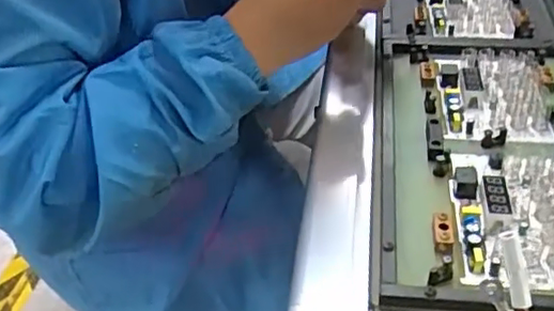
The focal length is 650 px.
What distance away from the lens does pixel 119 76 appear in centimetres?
51.5

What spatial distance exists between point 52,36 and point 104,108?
0.213 ft

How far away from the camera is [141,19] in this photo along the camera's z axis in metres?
0.617

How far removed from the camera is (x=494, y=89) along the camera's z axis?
1.922ft

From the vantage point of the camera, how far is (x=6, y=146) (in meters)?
0.498

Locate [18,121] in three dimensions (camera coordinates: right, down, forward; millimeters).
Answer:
(-193, -26, 494)

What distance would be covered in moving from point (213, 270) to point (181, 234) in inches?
2.21

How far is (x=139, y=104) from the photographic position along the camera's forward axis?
1.704ft

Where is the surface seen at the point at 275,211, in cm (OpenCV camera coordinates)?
(-0.2, 6.5, 75.6)

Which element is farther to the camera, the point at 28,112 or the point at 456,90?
the point at 456,90

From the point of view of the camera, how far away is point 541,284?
413mm

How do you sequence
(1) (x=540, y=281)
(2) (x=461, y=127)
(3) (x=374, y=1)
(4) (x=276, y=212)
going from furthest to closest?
(4) (x=276, y=212) > (3) (x=374, y=1) > (2) (x=461, y=127) > (1) (x=540, y=281)

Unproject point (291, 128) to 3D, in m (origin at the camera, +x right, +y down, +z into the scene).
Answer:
(0.023, -0.042, 1.007)

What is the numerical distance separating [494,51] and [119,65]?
0.368 meters

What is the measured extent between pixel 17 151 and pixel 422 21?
43.7 cm

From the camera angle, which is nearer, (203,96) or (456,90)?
(203,96)

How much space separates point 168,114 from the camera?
52.4 centimetres

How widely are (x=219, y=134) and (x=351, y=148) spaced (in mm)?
111

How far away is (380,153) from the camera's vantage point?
0.505 meters

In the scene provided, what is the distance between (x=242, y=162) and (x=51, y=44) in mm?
303

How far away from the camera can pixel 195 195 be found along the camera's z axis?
0.724m

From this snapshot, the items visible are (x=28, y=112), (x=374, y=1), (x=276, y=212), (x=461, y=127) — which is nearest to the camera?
(x=28, y=112)
